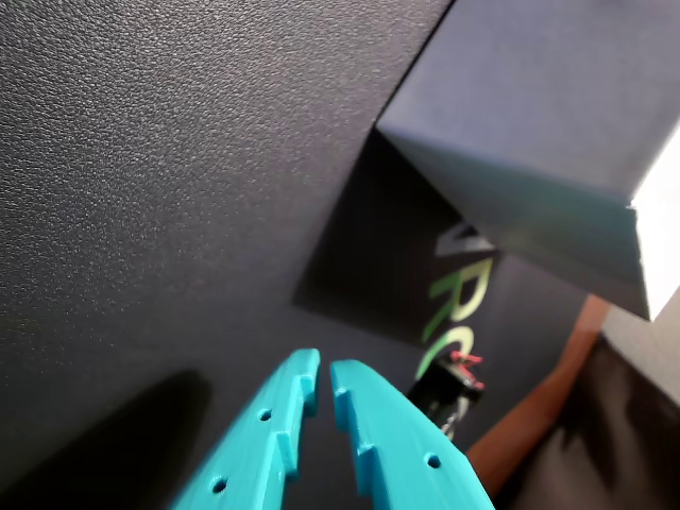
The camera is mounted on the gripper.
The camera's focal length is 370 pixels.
### I'd like to know which is nearer the camera: the dark mat at (159, 160) or pixel (407, 192). Reply in plain English.
Going with the dark mat at (159, 160).

### Which is further into the scene, the white box at (530, 137) or pixel (443, 48)? Reply in plain English.
Pixel (443, 48) is more distant.

### Please report the distance between the lens and pixel (498, 153). [inches] Reply in plain English.
The depth is 3.8 inches.

### Which has more distance from the camera: pixel (40, 164) or pixel (317, 129)? Reply in plain English.
Pixel (317, 129) is the farther one.

### Depth reading at pixel (54, 70)? [inches] Reply in plain English.
Pixel (54, 70) sits about 2.9 inches away.

### How far off is pixel (70, 147) from whoever took this picture? [inches] Reply in plain English.
The depth is 3.2 inches.

